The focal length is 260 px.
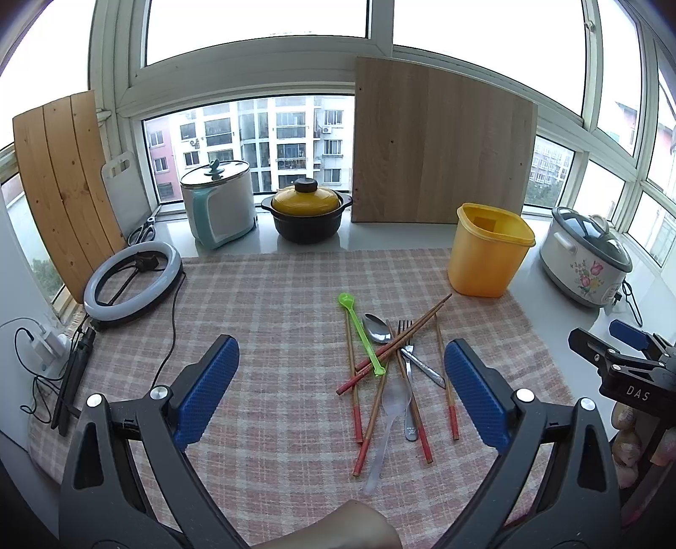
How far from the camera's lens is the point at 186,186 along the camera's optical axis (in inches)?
18.15

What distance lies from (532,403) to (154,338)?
459 millimetres

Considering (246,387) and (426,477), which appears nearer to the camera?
(426,477)

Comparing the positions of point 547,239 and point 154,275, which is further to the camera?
point 547,239

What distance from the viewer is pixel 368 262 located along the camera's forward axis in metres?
0.514

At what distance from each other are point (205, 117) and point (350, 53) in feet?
1.326

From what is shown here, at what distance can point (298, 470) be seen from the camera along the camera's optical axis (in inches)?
8.64

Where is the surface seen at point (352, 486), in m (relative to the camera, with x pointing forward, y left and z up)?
(0.206, -0.014, -0.233)

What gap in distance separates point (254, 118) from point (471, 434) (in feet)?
2.577

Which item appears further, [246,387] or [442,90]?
[442,90]

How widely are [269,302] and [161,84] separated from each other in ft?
1.996

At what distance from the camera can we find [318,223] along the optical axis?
0.518m

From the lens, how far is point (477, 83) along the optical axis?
0.466m

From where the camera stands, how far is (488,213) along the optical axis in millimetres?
438

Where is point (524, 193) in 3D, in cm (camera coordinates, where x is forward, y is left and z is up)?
(63.8, -57.7, 23.3)

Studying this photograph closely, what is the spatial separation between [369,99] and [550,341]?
2.033 feet

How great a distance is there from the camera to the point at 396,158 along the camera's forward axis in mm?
568

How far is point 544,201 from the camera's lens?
80.6 cm

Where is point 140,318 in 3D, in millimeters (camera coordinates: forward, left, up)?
(360, 354, -90)

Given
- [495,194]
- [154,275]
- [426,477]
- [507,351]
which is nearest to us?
[426,477]

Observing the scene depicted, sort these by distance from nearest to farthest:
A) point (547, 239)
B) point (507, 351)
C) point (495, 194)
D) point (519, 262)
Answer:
point (507, 351) → point (519, 262) → point (547, 239) → point (495, 194)

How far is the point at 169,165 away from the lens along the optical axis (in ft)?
1.981

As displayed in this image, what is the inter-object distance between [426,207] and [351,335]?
426 millimetres
